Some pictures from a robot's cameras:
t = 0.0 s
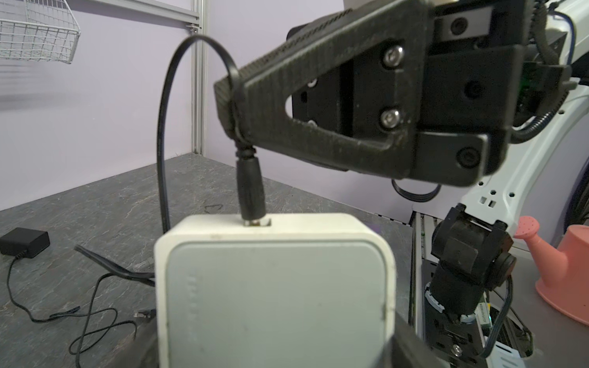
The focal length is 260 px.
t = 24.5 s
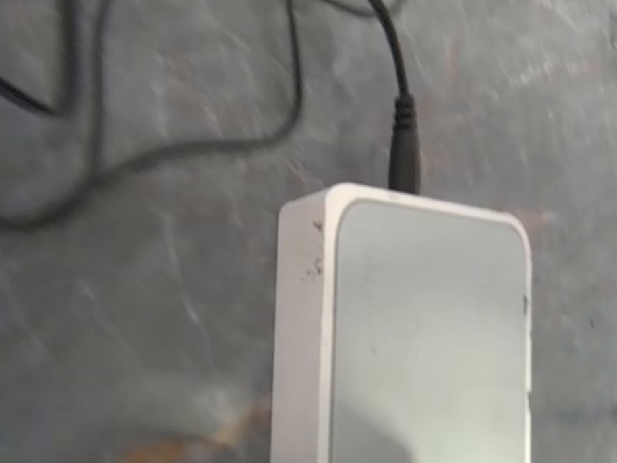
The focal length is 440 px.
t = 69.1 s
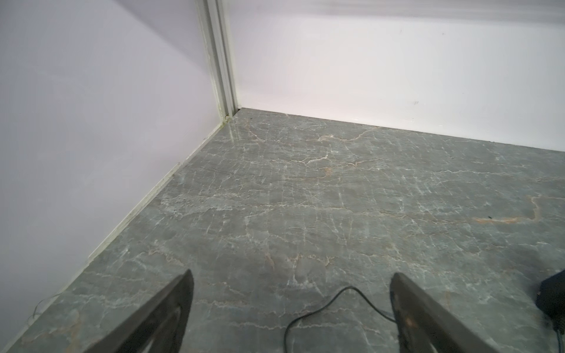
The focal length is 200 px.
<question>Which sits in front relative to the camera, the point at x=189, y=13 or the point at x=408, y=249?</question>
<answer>The point at x=408, y=249</answer>
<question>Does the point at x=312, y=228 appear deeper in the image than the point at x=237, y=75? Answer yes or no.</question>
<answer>No</answer>
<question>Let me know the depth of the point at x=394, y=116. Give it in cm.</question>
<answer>39.5 cm</answer>
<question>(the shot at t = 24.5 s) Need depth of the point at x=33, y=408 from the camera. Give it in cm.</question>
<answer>8.2 cm</answer>
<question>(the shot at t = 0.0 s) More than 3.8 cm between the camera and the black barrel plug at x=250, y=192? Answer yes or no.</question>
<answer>Yes</answer>
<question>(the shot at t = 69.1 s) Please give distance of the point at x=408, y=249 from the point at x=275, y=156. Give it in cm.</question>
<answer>21.5 cm</answer>
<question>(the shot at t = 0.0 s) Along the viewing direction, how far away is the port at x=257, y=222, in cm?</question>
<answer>8.2 cm</answer>
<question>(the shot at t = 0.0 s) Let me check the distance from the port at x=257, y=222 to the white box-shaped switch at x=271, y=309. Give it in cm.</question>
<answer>2.3 cm</answer>
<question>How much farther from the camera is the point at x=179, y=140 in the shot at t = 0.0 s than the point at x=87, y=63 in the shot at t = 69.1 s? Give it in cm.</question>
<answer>63.7 cm</answer>
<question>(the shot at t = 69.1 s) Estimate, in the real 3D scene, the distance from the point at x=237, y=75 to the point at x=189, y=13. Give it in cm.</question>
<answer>12.7 cm</answer>
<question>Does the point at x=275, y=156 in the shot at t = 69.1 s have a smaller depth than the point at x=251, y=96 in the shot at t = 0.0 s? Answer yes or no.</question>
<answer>No</answer>
